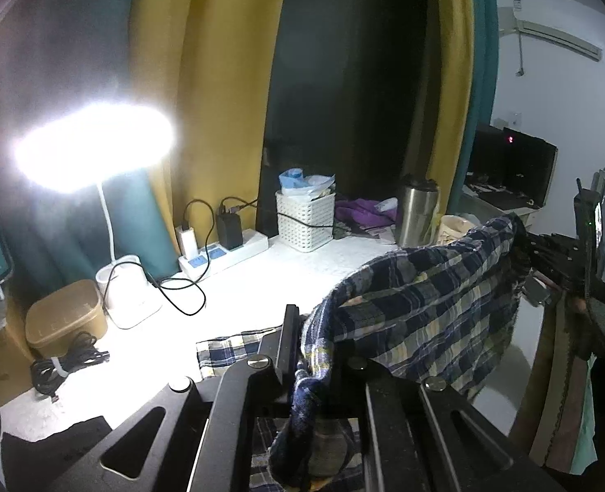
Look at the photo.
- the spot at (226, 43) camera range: 12 in.
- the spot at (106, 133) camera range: 8 in.
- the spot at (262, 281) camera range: 18 in.
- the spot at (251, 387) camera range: 3 in.
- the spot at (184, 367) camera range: 11 in.
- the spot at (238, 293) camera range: 17 in.
